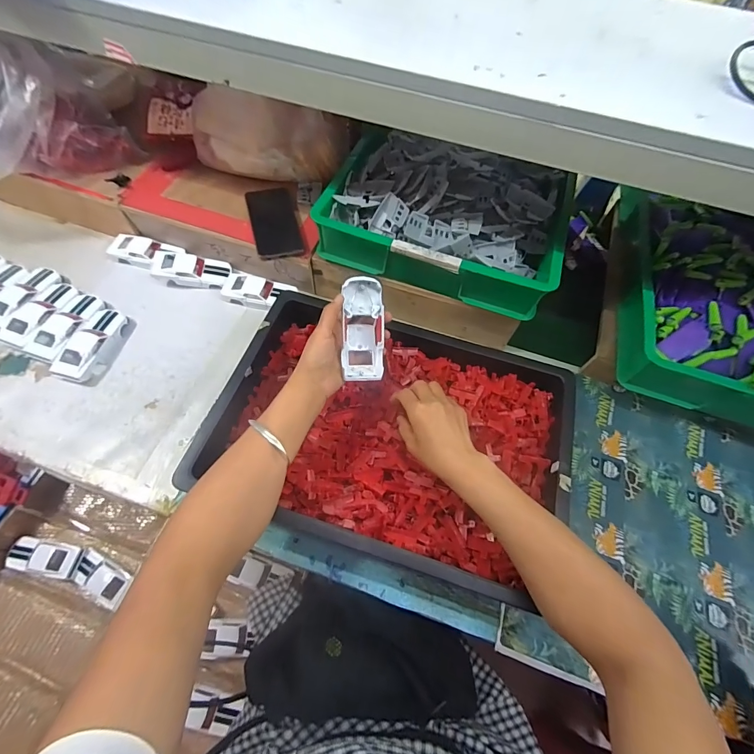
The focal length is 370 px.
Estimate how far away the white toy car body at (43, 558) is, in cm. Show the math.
Edges: (8, 551), (76, 564)
Actual size ≈ 12.0 cm
Size in pixels = √((76 - 8)² + (564 - 551)²) = 69 px
Distance from the camera = focal length × actual size / size in pixels = 370 × 12.0 / 69 = 64.3 cm
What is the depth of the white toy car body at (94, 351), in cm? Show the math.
Edges: (116, 310), (68, 381)
Actual size ≈ 13.6 cm
Size in pixels = √((116 - 68)² + (381 - 310)²) = 86 px
Distance from the camera = focal length × actual size / size in pixels = 370 × 13.6 / 86 = 58.5 cm
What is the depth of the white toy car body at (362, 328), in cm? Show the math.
Edges: (362, 275), (362, 381)
Actual size ≈ 13.8 cm
Size in pixels = 381 - 275 = 106 px
Distance from the camera = focal length × actual size / size in pixels = 370 × 13.8 / 106 = 48.2 cm
